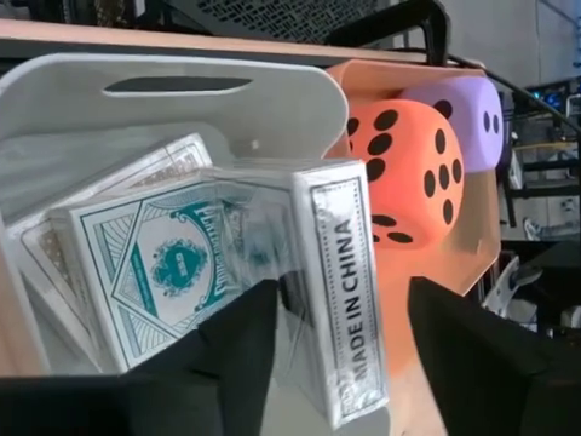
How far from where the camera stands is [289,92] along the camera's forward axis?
0.170 metres

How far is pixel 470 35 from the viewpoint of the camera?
252.3 cm

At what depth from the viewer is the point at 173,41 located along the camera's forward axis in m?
0.199

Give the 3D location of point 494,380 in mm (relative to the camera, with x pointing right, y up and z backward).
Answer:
(34, -27, -63)

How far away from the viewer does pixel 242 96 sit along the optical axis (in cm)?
16.9

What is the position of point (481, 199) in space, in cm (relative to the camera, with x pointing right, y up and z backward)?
(20.2, 2.0, -40.8)

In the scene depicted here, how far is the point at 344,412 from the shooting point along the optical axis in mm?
98

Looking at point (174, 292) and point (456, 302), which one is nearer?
point (456, 302)

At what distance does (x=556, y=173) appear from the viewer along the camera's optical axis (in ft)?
10.399

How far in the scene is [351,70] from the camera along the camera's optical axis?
0.219m

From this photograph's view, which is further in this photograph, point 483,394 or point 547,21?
point 547,21

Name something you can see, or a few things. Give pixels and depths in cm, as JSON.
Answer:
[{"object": "orange die", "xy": [406, 170], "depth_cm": 22.7}, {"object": "purple die", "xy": [471, 121], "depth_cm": 30.7}, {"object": "playing cards", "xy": [176, 273], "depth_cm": 15.7}]

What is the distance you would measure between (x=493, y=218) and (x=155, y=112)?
0.362 metres

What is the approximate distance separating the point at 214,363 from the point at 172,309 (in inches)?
3.99

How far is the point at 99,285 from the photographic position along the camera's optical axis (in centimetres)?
13.6

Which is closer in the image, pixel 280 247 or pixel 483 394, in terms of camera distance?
pixel 483 394

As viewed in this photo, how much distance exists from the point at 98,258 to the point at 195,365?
91mm

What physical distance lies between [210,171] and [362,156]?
112 millimetres
